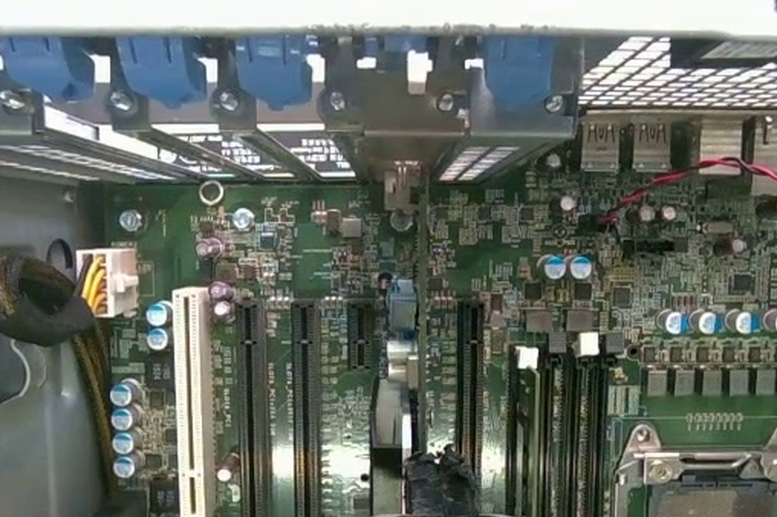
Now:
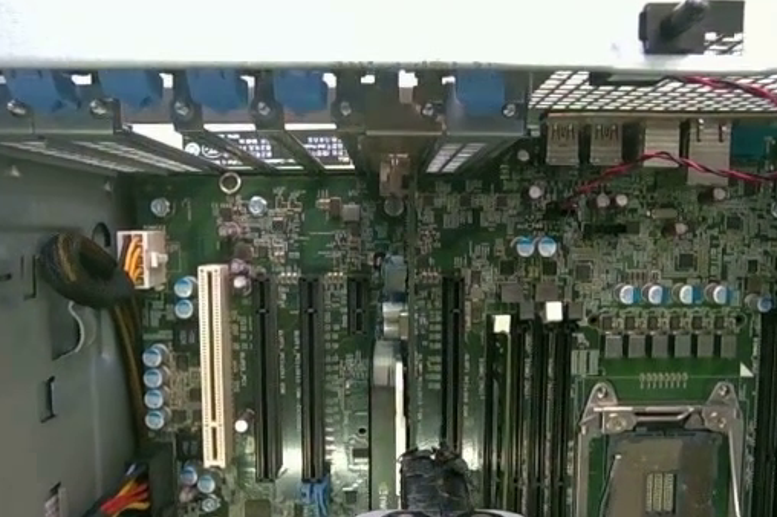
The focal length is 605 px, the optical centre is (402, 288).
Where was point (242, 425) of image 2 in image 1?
[224, 474]
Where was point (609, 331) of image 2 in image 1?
[652, 364]
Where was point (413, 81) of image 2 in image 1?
[427, 65]
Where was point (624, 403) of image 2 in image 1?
[669, 447]
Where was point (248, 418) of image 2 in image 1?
[232, 464]
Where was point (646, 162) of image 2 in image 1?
[703, 169]
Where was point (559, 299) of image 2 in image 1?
[594, 327]
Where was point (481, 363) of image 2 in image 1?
[502, 401]
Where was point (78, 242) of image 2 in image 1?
[19, 266]
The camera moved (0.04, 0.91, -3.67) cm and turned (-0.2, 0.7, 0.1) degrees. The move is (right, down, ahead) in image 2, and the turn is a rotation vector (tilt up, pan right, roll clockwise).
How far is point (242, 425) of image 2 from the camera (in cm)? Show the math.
Match in image 1: (224, 474)
Lens distortion: small
With the camera's turn undone = (224, 474) rotated by (0.2, -0.7, -0.1) degrees = (216, 473)
Disparity in y = 473 − 425 = 48 px
Pixels from centre = 473 − 288 = 185 px
Depth = (focal length × move down − pixels from centre × move ahead) ÷ disparity = (605 × 0.91 − 185 × (-3.67)) ÷ 48 = (550.55 − (-678.95)) ÷ 48 = 1229.5 ÷ 48 = 25.6 cm
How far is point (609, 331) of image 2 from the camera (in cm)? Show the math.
Match in image 1: (652, 364)
Lens distortion: small
With the camera's turn undone = (652, 364) rotated by (0.2, -0.7, -0.1) degrees = (643, 361)
Disparity in x = 643 − 609 = 34 px
Pixels from centre = 643 − 402 = 241 px
Depth = (focal length × move right − pixels from centre × move ahead) ÷ disparity = (605 × 0.04 − 241 × (-3.67)) ÷ 34 = (24.2 − (-884.47)) ÷ 34 = 908.67 ÷ 34 = 26.7 cm
